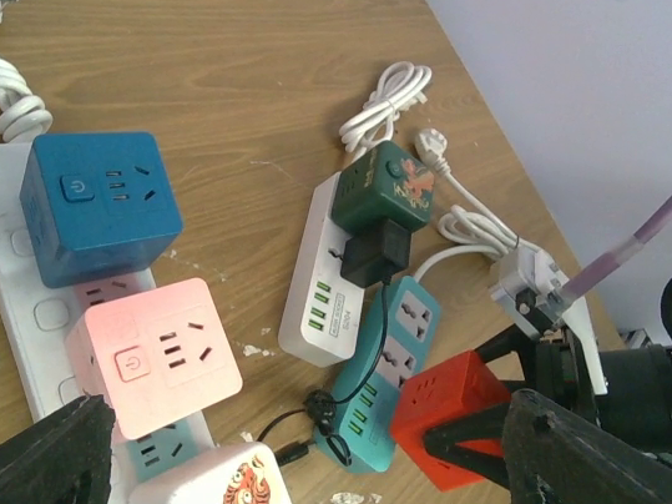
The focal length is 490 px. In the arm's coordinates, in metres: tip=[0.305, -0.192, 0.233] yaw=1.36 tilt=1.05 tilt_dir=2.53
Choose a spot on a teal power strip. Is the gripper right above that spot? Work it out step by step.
Teal power strip: at (362, 421)
Spot straight below the gripper: (77, 476)
Error right in the picture ≈ 0.172 m
Error up in the picture ≈ 0.038 m
Picture right, in the arm's axes = (cos(yaw), sin(yaw)) = (cos(1.36), sin(1.36)) = (0.209, 0.978)
Picture up, in the arm's axes = (-sin(yaw), cos(yaw)) = (-0.978, 0.209)
Move = error right * picture right + error up * picture up = 0.172 * (0.209, 0.978) + 0.038 * (-0.978, 0.209) = (-0.001, 0.176) m
Goal = tip + move = (0.305, -0.192) + (-0.001, 0.176) = (0.304, -0.016) m
Distance to move = sqrt((-0.001)^2 + 0.176^2) = 0.176 m
Lined up (within 0.02 m)? 0.176 >= 0.02, so no
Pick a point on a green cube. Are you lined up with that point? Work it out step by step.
Green cube: at (387, 184)
Spot straight below the gripper: (77, 476)
Error right in the picture ≈ 0.154 m
Error up in the picture ≈ 0.189 m
Picture right, in the arm's axes = (cos(yaw), sin(yaw)) = (cos(1.36), sin(1.36)) = (0.209, 0.978)
Picture up, in the arm's axes = (-sin(yaw), cos(yaw)) = (-0.978, 0.209)
Move = error right * picture right + error up * picture up = 0.154 * (0.209, 0.978) + 0.189 * (-0.978, 0.209) = (-0.153, 0.190) m
Goal = tip + move = (0.305, -0.192) + (-0.153, 0.190) = (0.152, -0.002) m
Distance to move = sqrt((-0.153)^2 + 0.190^2) = 0.244 m
Lined up (within 0.02 m)? 0.244 >= 0.02, so no
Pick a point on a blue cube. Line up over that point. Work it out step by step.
Blue cube: at (101, 215)
Spot straight below the gripper: (77, 476)
Error right in the picture ≈ -0.028 m, ignoring height (the point only appears right of the landing spot because of the viewpoint)
Error up in the picture ≈ 0.107 m
Picture right, in the arm's axes = (cos(yaw), sin(yaw)) = (cos(1.36), sin(1.36)) = (0.209, 0.978)
Picture up, in the arm's axes = (-sin(yaw), cos(yaw)) = (-0.978, 0.209)
Move = error right * picture right + error up * picture up = -0.028 * (0.209, 0.978) + 0.107 * (-0.978, 0.209) = (-0.110, -0.005) m
Goal = tip + move = (0.305, -0.192) + (-0.110, -0.005) = (0.195, -0.197) m
Distance to move = sqrt((-0.110)^2 + (-0.005)^2) = 0.110 m
Lined up already (within 0.02 m)? 0.110 >= 0.02, so no
